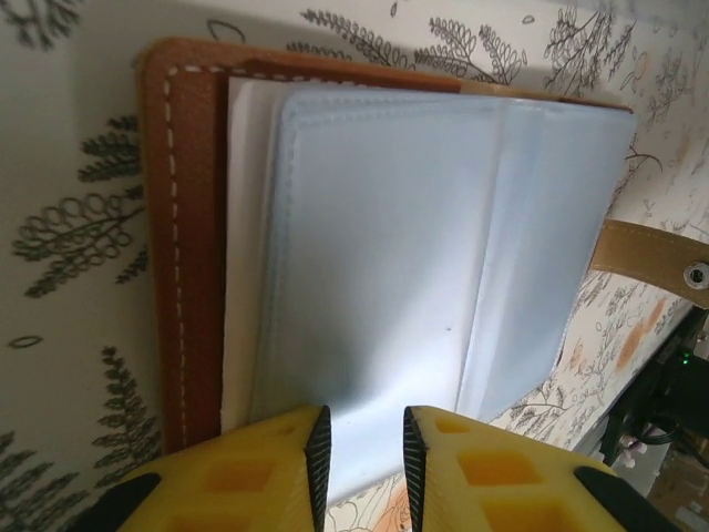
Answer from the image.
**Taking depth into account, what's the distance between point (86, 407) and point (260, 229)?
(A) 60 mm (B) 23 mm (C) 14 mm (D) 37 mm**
D

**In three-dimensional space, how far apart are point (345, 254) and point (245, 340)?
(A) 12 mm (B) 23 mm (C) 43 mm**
B

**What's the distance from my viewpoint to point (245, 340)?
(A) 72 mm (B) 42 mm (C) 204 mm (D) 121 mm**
A

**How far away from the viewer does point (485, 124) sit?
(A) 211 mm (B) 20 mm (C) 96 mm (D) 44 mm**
C

